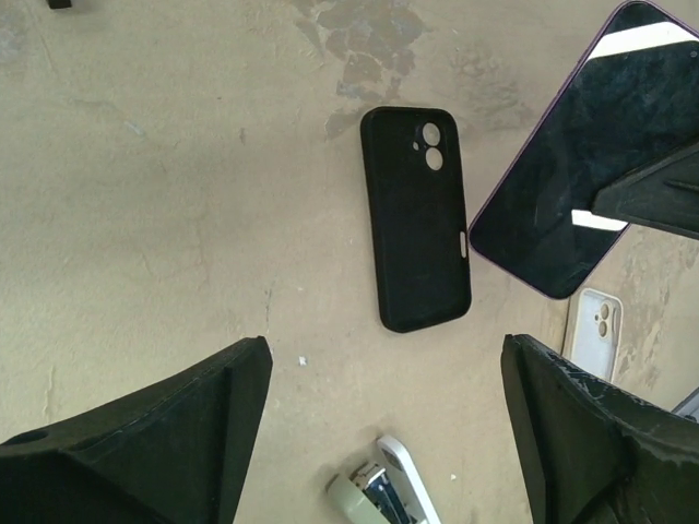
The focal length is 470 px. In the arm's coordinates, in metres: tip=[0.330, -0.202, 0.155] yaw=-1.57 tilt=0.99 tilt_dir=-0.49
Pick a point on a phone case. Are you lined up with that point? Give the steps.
Phone case: pixel (416, 193)
Where the gripper would land if lowered straight down: (249, 310)
Offset right in the picture ~ 0.114 m
Offset up in the picture ~ 0.076 m
Picture right, in the arm's axes = (cos(yaw), sin(yaw)) = (cos(-1.57), sin(-1.57)) = (0.001, -1.000)
Picture up, in the arm's axes = (-sin(yaw), cos(yaw)) = (1.000, 0.001)
Move = offset right * picture right + offset up * picture up = 0.114 * (0.001, -1.000) + 0.076 * (1.000, 0.001) = (0.076, -0.114) m
New position = tip + move = (0.330, -0.202) + (0.076, -0.114) = (0.406, -0.316) m
Length of the move = sqrt(0.076**2 + (-0.114)**2) = 0.137 m
Lined up (within 0.02 m)? 0.137 >= 0.02, so no
